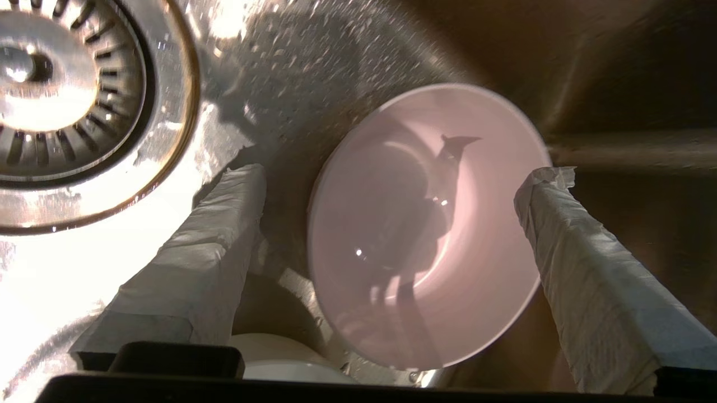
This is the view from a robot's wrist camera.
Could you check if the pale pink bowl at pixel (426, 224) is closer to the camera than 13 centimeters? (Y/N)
N
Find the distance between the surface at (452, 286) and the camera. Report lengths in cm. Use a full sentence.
In camera coordinates, the surface at (452, 286) has a depth of 21.5 centimeters.
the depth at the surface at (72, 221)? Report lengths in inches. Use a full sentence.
The range from the camera to the surface at (72, 221) is 5.6 inches.
